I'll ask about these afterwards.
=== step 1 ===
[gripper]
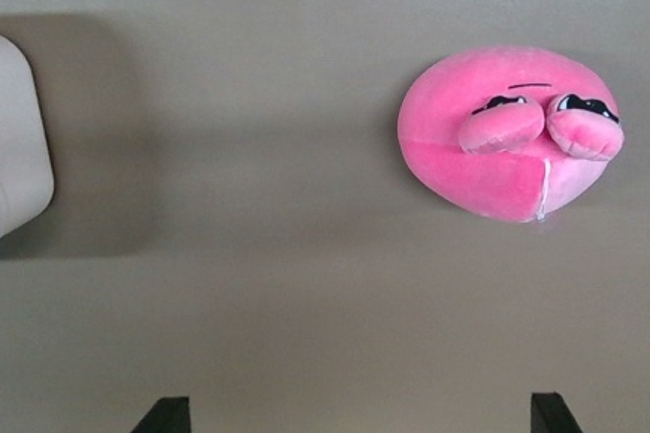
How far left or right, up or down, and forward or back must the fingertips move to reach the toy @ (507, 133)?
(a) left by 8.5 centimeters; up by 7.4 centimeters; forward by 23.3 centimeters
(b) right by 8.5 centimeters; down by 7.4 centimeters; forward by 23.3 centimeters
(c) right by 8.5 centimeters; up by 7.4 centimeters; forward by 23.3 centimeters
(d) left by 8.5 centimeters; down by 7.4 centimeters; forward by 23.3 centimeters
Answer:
c
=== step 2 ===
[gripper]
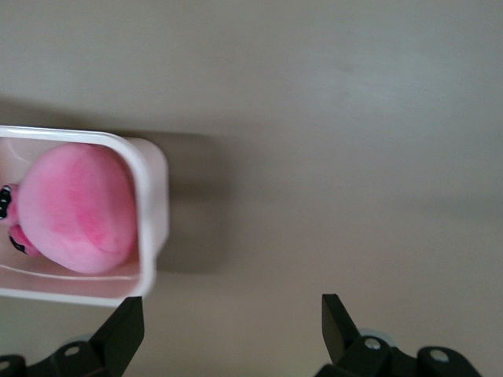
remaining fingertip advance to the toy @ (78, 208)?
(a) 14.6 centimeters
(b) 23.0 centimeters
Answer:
b
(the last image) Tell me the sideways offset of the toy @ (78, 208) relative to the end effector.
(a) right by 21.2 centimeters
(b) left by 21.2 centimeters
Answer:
b
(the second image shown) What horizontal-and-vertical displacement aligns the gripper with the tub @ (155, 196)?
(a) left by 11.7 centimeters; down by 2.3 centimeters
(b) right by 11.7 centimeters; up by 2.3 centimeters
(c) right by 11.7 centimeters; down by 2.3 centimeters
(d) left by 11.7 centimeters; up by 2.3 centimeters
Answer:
d
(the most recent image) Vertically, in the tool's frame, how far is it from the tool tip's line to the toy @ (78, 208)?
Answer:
Up by 0.9 centimeters
